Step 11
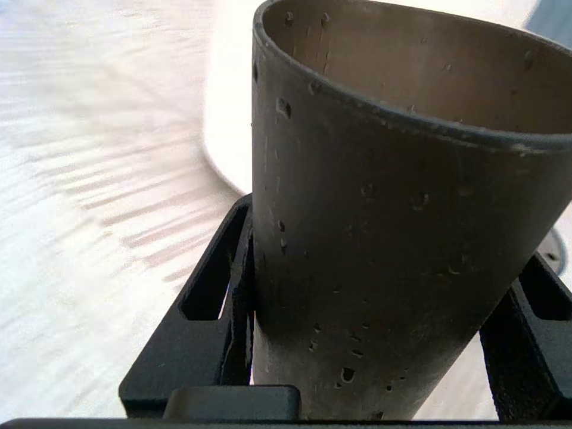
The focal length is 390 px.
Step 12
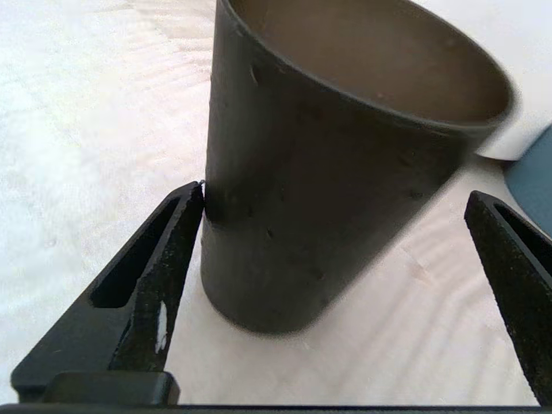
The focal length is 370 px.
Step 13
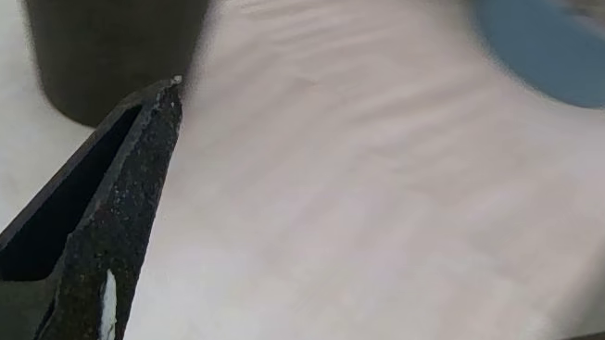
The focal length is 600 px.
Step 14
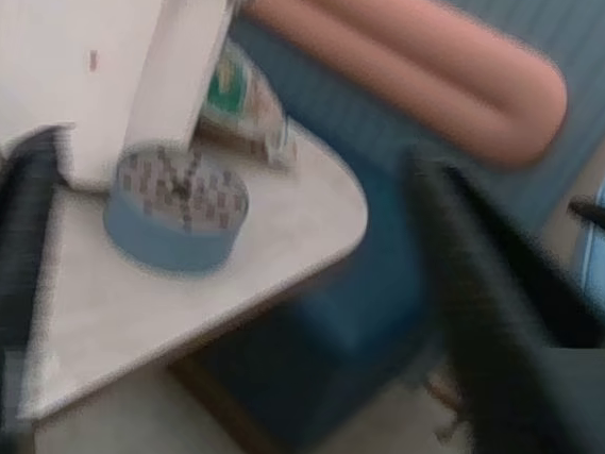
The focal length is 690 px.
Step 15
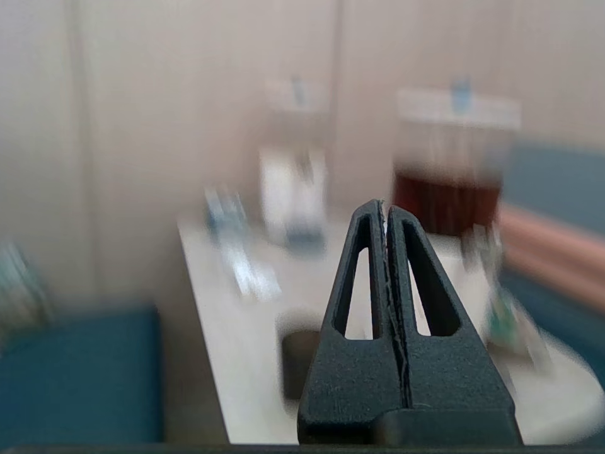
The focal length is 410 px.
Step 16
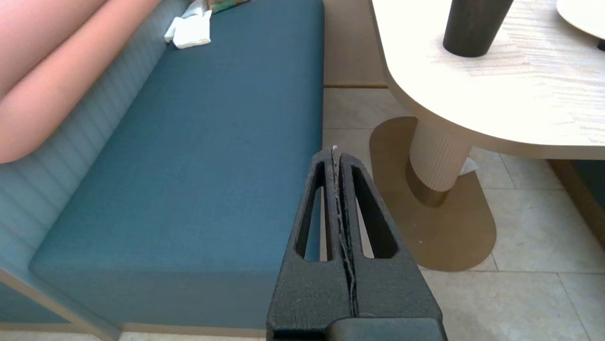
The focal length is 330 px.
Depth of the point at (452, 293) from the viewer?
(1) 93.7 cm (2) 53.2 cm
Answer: (1)
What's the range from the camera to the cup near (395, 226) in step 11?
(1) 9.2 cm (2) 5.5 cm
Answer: (2)
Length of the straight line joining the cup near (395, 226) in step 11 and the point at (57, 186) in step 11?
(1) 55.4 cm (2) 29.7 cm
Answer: (2)
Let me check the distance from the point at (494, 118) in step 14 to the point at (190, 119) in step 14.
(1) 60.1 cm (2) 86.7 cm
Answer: (2)
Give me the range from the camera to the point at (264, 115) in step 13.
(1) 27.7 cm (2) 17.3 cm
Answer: (1)
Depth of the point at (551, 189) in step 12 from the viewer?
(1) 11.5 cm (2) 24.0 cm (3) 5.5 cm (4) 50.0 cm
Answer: (2)
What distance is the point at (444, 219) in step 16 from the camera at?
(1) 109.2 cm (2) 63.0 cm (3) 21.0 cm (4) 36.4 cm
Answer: (1)
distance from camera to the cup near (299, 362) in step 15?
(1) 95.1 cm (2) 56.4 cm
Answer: (2)
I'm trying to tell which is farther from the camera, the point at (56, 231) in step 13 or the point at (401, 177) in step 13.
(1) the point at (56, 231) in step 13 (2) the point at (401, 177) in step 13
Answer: (2)
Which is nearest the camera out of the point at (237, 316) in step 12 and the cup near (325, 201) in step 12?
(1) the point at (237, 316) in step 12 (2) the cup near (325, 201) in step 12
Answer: (2)
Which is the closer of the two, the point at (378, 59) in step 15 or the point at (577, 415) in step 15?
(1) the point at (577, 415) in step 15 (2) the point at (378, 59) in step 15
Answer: (1)
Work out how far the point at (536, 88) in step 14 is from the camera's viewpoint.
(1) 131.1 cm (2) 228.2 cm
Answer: (1)
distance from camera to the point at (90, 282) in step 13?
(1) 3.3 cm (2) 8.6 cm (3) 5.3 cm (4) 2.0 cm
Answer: (2)
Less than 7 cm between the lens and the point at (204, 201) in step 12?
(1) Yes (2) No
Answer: (2)
